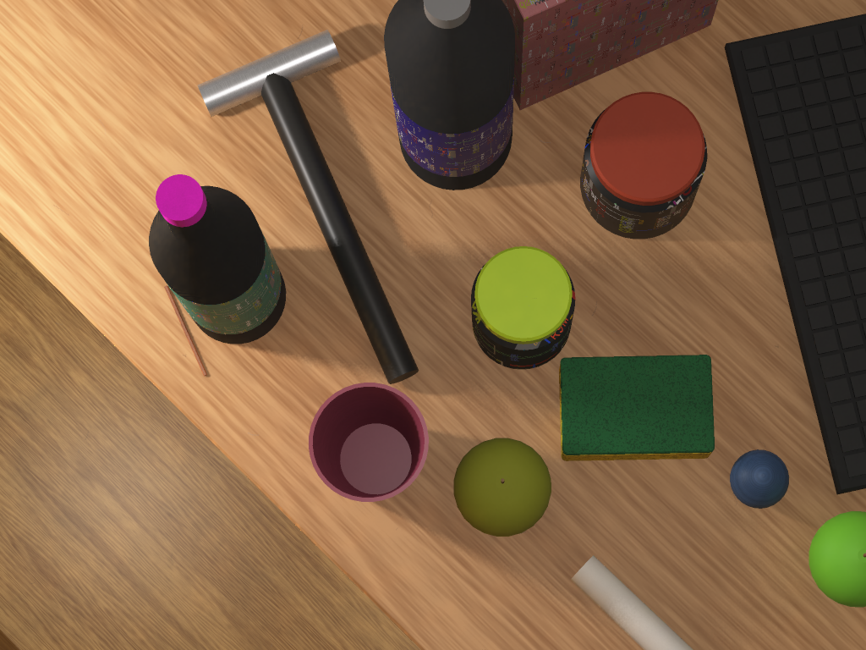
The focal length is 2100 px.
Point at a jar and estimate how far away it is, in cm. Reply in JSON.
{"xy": [522, 307], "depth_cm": 149.5}
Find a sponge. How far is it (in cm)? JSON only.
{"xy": [636, 408], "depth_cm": 154.8}
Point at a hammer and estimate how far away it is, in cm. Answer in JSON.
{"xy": [317, 182], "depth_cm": 160.3}
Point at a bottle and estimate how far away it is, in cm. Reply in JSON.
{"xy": [452, 87], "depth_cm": 138.7}
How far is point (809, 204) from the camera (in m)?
1.60
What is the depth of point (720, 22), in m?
1.65
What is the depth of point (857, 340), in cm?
157.6
